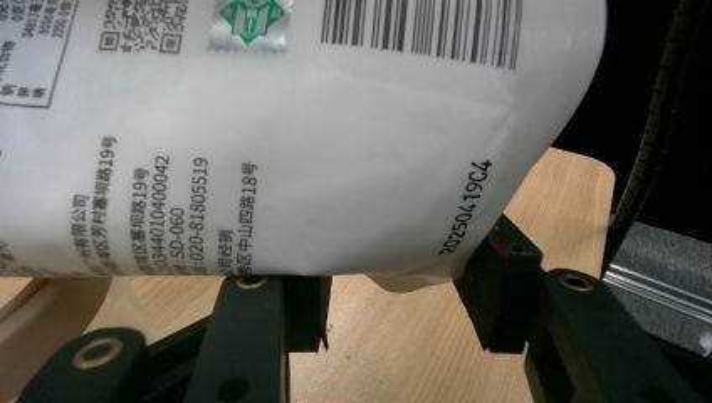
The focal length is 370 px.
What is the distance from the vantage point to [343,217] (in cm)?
6.3

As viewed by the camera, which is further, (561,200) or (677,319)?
(677,319)

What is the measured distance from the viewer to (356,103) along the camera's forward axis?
59mm

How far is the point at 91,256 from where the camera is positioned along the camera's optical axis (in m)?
0.06

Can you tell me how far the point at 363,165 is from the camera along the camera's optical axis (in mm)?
61

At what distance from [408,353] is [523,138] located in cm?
13.8

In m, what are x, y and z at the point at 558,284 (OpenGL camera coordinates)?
(0.038, -0.016, -0.069)

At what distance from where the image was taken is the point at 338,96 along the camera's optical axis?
59mm

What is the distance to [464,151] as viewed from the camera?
6.2 centimetres

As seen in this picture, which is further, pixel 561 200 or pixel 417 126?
pixel 561 200

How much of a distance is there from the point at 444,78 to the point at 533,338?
0.05 m

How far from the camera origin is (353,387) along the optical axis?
0.525ft

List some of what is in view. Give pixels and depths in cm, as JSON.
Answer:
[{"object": "barcode", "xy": [420, 29], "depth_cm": 5.9}]

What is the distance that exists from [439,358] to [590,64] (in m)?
0.15

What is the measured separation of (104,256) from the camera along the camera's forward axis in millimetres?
61

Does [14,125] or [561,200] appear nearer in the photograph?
[14,125]

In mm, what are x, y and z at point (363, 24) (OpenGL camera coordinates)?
(1, 29, -59)
